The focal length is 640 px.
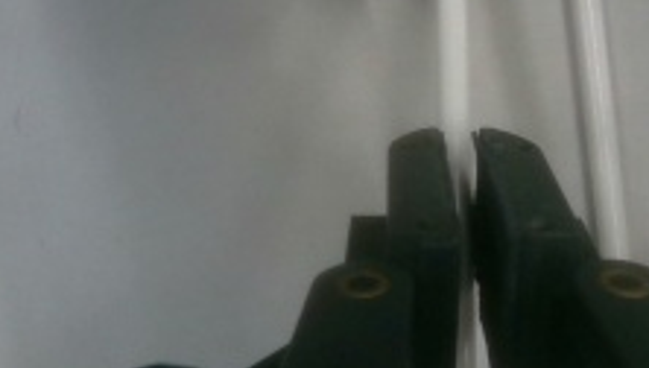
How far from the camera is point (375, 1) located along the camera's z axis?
0.15 metres

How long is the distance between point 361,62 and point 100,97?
64 mm

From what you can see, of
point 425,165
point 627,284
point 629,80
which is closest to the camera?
point 627,284

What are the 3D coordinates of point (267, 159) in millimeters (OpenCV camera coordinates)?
(-13, -6, 152)

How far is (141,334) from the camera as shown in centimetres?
15.3

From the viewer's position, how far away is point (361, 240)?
0.09m

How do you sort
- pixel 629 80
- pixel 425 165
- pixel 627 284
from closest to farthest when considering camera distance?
pixel 627 284 → pixel 425 165 → pixel 629 80

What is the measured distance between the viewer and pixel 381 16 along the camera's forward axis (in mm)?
151

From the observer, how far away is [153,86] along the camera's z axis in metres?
0.16

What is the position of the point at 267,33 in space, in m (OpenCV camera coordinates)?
(-0.013, -0.037, 0.155)

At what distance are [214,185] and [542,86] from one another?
80 mm

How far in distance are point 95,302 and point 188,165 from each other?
3.8cm

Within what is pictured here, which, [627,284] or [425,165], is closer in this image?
[627,284]

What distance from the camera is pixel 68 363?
155 mm

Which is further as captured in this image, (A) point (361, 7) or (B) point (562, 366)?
(A) point (361, 7)

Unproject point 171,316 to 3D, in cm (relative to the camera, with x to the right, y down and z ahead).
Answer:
(-3.4, 3.0, 15.3)

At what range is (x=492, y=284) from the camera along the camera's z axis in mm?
83

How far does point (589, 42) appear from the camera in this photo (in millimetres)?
143

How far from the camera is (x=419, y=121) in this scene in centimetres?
14.7

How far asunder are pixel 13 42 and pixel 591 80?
0.14 meters

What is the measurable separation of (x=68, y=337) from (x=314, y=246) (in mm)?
60

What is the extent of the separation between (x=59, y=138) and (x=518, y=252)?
124 mm

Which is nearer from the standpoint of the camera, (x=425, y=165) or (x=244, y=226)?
(x=425, y=165)
